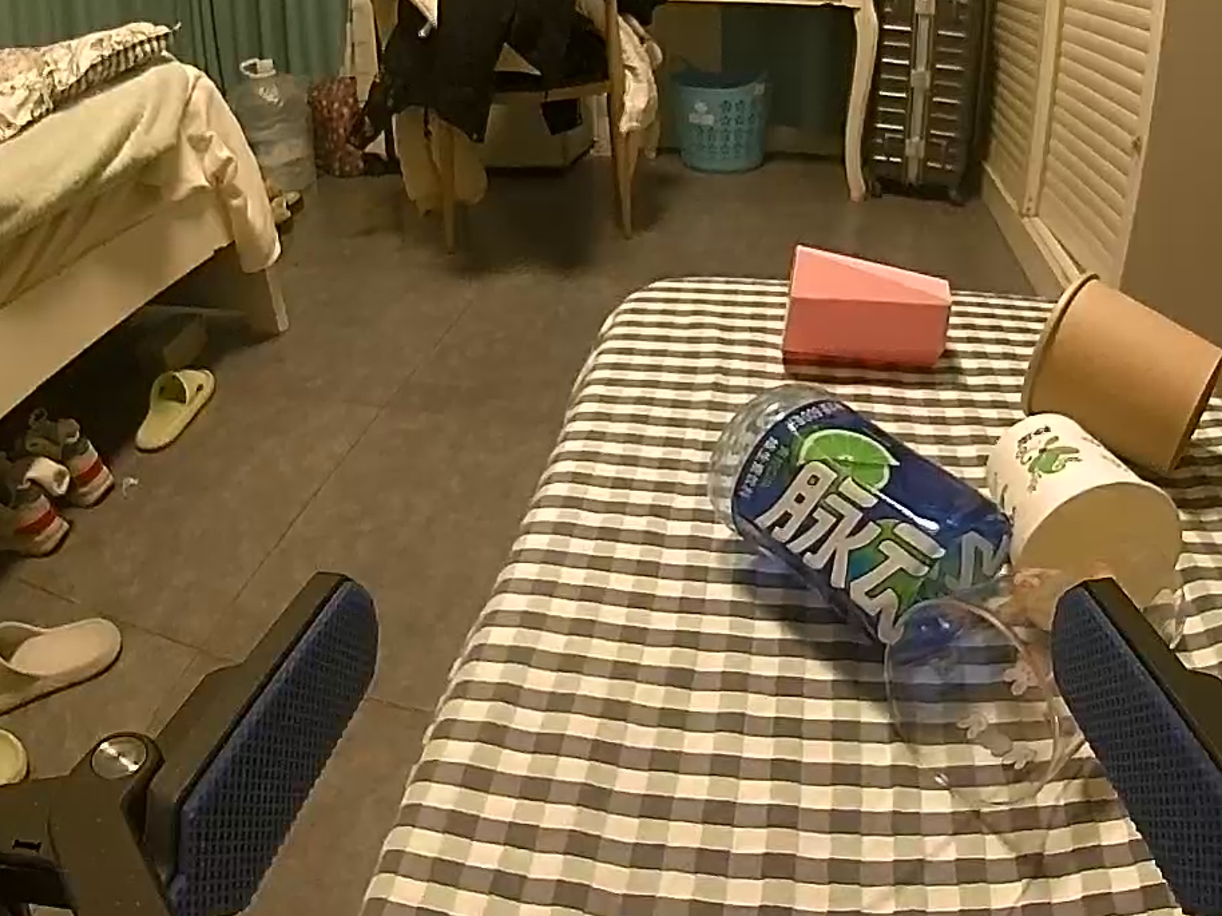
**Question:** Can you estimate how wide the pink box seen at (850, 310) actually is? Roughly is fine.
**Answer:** 6 centimetres.

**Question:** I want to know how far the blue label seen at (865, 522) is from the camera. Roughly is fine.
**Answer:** 27 centimetres.

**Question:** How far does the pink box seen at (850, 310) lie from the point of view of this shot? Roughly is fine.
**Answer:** 46 centimetres.

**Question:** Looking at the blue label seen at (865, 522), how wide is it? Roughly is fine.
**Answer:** 6 centimetres.

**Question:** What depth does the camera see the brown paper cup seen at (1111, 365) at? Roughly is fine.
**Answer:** 37 centimetres.

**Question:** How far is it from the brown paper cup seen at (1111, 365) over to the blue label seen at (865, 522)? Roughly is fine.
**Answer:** 18 centimetres.

